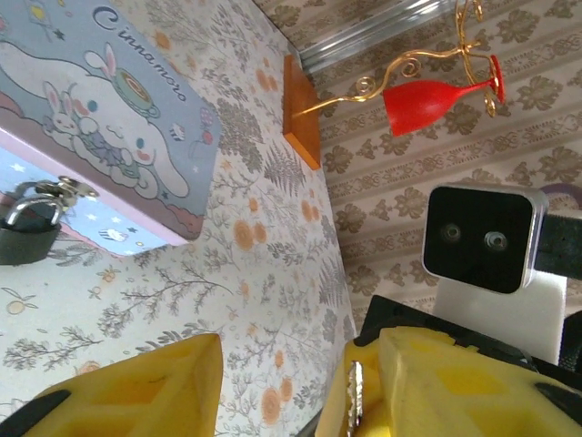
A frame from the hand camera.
point (421, 223) distance from lens (mm)	731
point (421, 42) z-depth (mm)	759
point (110, 73) distance from viewpoint (mm)	221
estimated 3D distance, point (551, 90) to point (205, 167) (mm)	685
measured depth of point (108, 332) (mm)	258
point (205, 167) camera depth (mm)	283
sensor-to-point (106, 245) distance (mm)	260
distance from camera to point (551, 90) (mm)	647
